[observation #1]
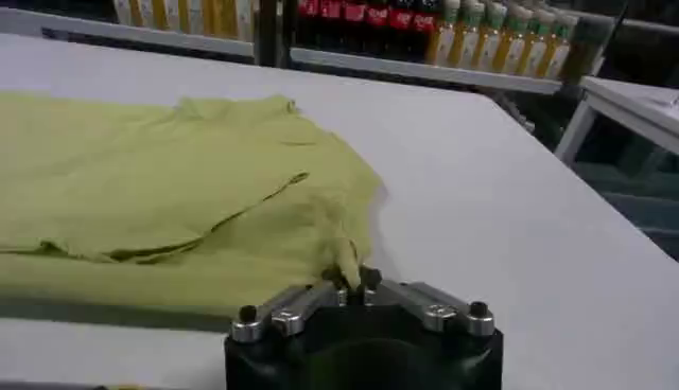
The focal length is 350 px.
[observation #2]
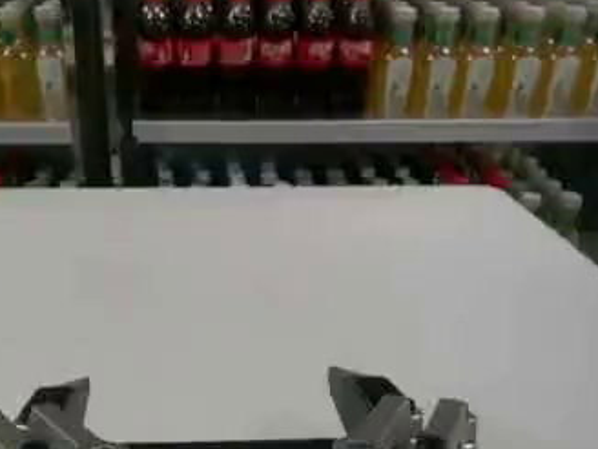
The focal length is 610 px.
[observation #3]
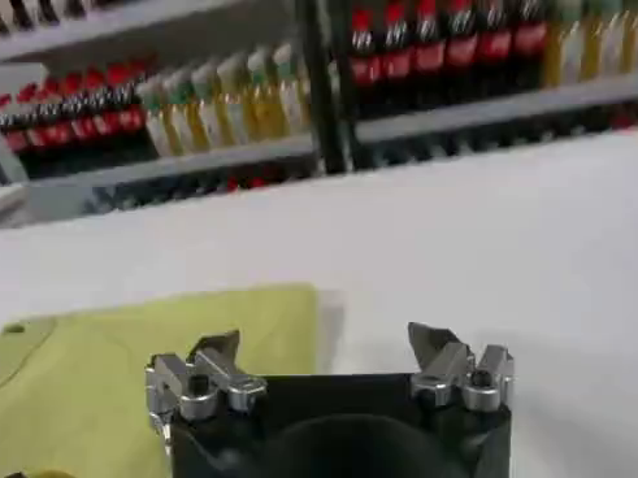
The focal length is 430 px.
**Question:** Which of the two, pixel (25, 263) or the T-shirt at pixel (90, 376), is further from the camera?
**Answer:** Pixel (25, 263)

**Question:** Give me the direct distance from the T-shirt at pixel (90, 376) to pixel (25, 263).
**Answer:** 30.7 cm

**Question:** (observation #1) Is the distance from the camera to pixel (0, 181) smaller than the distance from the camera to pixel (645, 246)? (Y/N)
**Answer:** Y

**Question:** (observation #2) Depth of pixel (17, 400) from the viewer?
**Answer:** 32.4 cm

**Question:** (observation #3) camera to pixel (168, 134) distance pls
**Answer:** 112.5 cm

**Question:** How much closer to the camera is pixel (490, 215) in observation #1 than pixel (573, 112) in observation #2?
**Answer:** 86.8 cm

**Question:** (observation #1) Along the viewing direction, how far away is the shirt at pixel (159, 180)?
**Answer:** 31.1 cm

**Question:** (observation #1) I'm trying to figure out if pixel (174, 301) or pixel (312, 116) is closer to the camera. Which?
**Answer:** Pixel (174, 301)

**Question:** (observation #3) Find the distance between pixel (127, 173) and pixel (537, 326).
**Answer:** 112.5 cm

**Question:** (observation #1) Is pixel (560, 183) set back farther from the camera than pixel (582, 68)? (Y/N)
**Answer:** N

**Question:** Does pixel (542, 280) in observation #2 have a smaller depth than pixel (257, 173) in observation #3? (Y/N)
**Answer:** Y

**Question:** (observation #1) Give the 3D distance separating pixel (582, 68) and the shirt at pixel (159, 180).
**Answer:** 123.6 cm

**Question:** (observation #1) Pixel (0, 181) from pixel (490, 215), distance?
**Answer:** 42.4 cm

